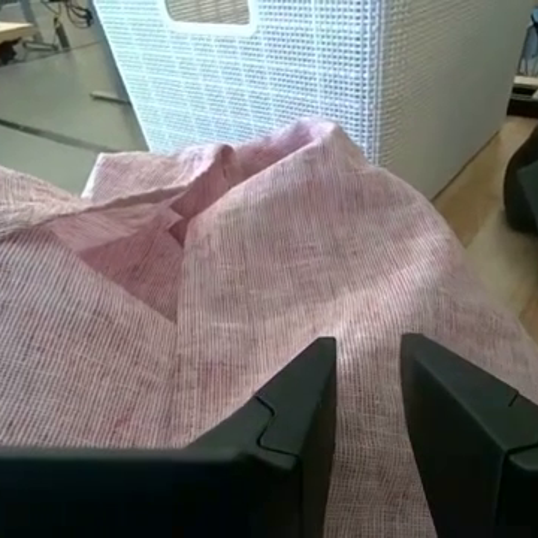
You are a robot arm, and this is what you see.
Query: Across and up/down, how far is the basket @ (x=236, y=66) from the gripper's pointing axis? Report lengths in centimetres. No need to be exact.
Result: 7 cm left; 8 cm up
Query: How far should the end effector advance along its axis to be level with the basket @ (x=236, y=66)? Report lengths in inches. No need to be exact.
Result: about 11 in
